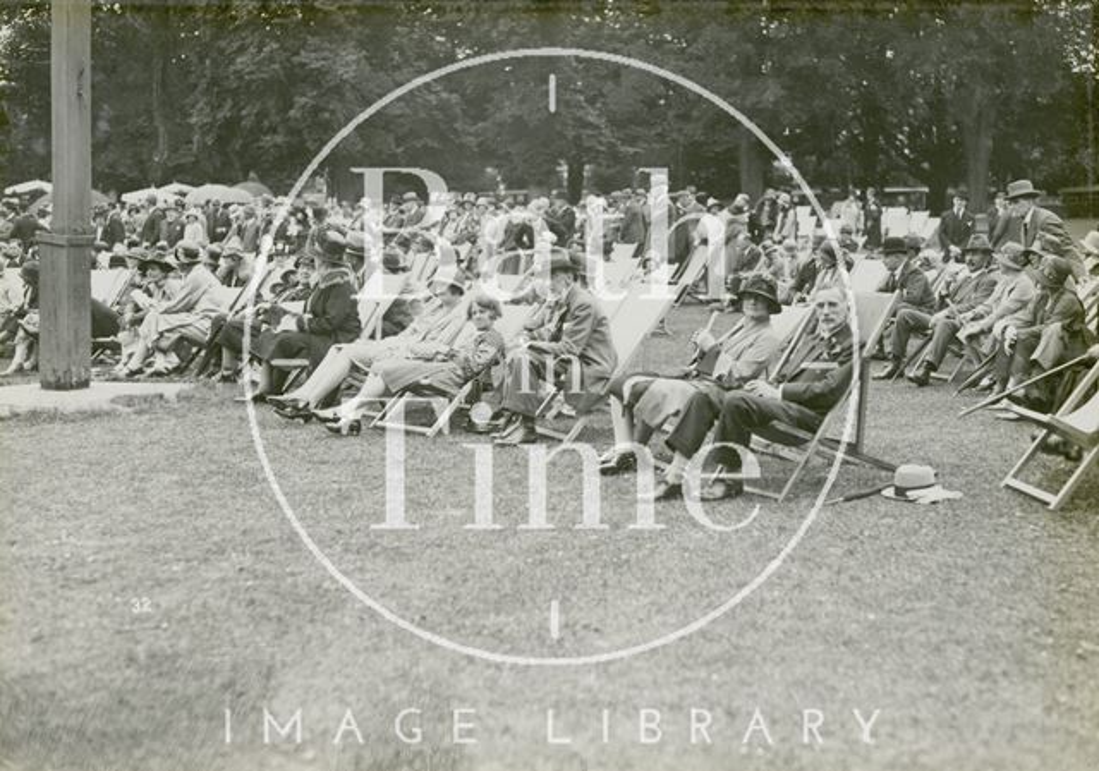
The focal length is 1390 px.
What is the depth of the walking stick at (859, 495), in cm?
738.7
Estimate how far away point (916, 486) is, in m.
7.41
